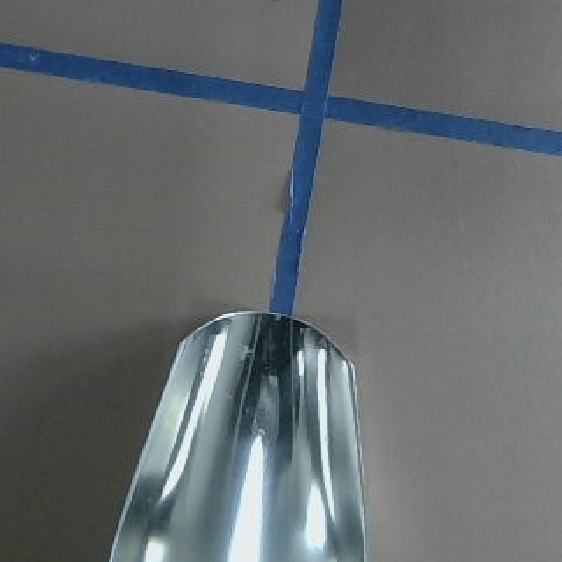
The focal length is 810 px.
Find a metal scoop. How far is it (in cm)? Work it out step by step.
Pixel: (239, 550)
Edges: (130, 489), (360, 489)
Size in pixels = 360 - 130 = 230 px
Actual size ≈ 9.0 cm
Distance = focal length × actual size / size in pixels = 810 × 9.0 / 230 = 31.7 cm
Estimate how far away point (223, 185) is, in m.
0.34
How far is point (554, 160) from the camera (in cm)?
34.2
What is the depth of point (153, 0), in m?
0.34
